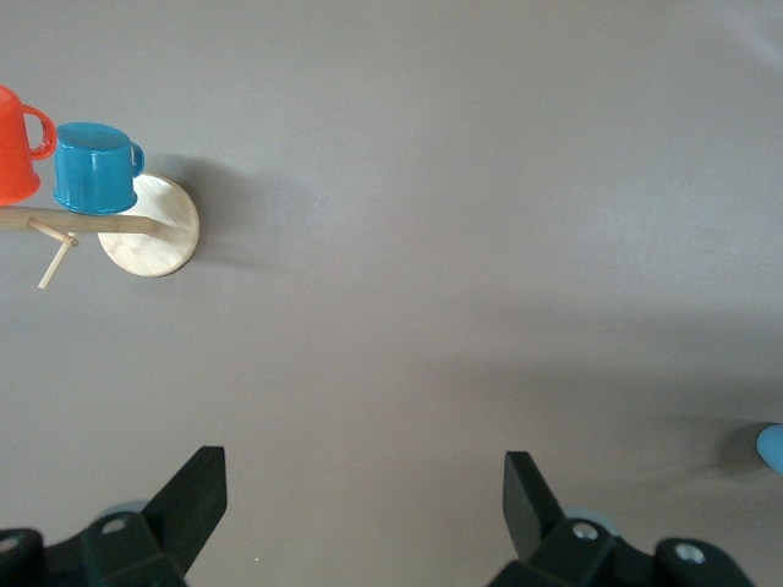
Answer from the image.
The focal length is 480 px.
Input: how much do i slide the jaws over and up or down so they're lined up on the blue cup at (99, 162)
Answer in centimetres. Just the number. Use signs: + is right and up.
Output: (-27.3, 16.7)
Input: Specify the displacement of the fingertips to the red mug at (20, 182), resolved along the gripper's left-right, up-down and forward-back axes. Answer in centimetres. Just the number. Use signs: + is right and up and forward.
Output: (-27.3, 13.2, 20.2)
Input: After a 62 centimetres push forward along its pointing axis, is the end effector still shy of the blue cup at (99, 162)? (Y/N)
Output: N.
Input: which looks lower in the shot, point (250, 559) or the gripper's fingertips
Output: Point (250, 559).
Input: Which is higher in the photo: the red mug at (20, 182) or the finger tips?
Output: The red mug at (20, 182).
